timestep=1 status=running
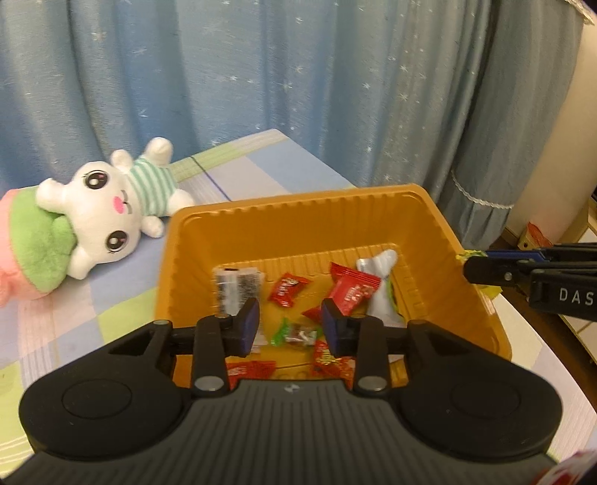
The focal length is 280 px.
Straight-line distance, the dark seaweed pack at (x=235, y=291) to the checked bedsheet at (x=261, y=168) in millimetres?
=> 238 millimetres
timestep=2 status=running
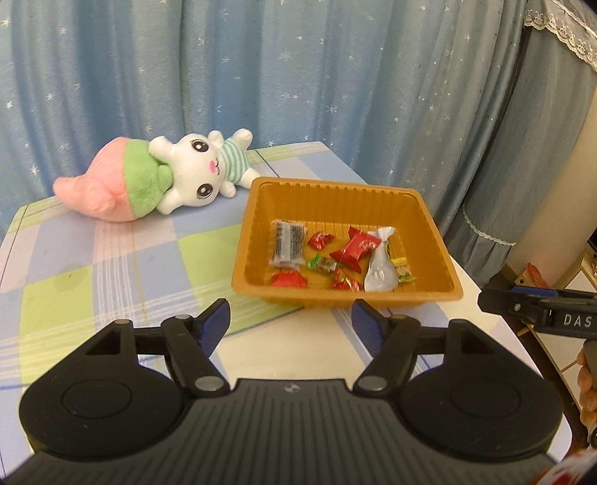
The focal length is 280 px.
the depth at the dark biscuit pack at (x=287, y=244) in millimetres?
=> 384 millimetres
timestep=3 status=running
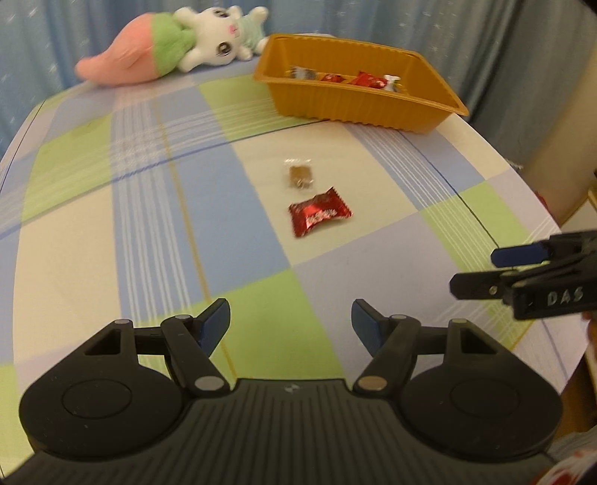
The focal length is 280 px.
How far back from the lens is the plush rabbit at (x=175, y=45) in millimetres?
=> 355 millimetres
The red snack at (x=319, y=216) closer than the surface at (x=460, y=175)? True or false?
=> True
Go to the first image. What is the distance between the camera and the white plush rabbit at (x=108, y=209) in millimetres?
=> 259 millimetres
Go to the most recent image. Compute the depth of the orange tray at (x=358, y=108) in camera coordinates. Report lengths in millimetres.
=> 314 millimetres
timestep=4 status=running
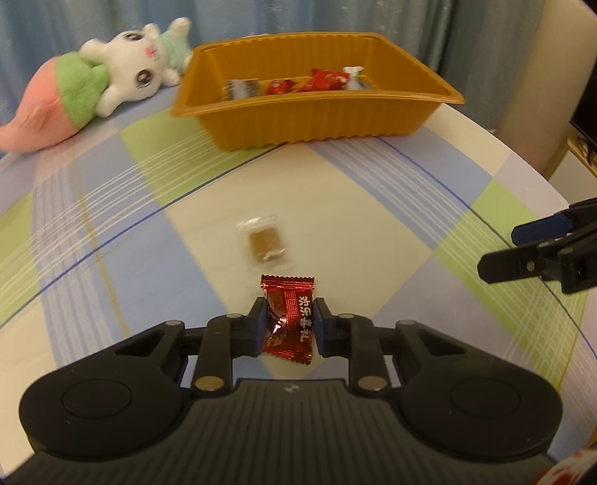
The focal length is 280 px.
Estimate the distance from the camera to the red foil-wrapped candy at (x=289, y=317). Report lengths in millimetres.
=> 151 millimetres
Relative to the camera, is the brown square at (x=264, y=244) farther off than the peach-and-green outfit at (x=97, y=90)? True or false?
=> False
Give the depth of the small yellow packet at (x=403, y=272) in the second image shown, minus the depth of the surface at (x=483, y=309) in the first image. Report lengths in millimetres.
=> 189 millimetres
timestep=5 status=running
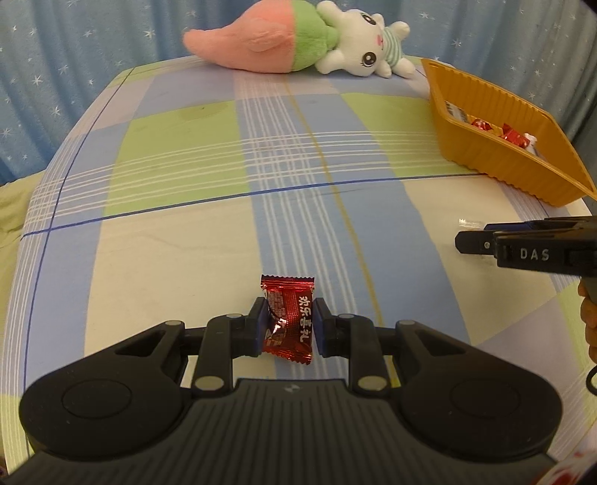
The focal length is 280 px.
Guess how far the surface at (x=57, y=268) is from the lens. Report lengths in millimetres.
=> 193 millimetres
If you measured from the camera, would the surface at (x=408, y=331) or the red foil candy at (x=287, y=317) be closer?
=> The surface at (x=408, y=331)
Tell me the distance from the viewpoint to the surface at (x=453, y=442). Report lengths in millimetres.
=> 36 millimetres
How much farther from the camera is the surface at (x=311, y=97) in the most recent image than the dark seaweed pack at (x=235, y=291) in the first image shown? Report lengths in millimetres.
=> 94 millimetres
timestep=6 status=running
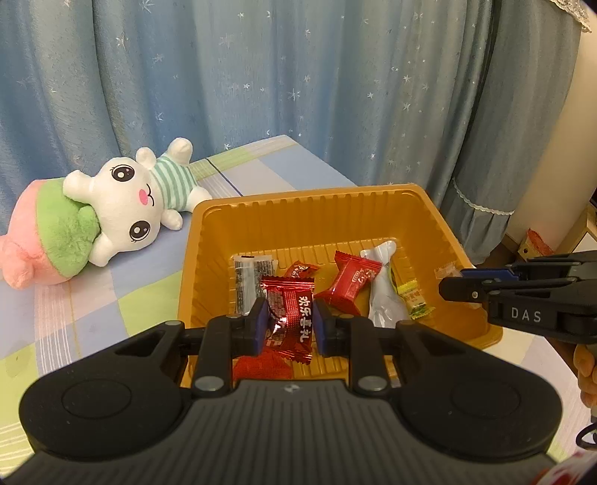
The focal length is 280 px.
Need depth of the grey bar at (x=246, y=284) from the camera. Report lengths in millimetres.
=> 276 millimetres
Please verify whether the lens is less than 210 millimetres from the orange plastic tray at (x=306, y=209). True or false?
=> False
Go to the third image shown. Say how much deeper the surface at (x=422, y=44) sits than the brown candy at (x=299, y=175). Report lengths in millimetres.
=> 585 millimetres
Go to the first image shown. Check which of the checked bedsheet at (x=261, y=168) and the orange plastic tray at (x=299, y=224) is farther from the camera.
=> The checked bedsheet
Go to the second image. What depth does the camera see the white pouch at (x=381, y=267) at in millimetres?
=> 367 millimetres
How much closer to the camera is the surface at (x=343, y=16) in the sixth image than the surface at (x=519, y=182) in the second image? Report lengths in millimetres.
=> 332 millimetres
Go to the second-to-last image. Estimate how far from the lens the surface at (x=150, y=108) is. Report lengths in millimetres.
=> 336 millimetres
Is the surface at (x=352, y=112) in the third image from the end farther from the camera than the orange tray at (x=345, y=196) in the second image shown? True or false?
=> False
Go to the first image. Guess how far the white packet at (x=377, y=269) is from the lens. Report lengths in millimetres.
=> 262 millimetres
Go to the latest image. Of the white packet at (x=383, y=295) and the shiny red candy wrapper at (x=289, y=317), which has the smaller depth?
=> The shiny red candy wrapper
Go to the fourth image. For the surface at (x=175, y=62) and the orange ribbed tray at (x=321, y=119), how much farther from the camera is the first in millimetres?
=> 113 millimetres
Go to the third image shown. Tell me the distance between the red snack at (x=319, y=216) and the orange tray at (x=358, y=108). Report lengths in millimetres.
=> 170 millimetres
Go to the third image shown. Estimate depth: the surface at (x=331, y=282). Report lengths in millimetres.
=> 221 millimetres
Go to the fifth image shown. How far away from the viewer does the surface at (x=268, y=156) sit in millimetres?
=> 275 millimetres
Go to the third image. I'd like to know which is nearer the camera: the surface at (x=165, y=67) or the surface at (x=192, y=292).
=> The surface at (x=192, y=292)
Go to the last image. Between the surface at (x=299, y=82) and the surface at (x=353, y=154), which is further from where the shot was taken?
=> The surface at (x=353, y=154)
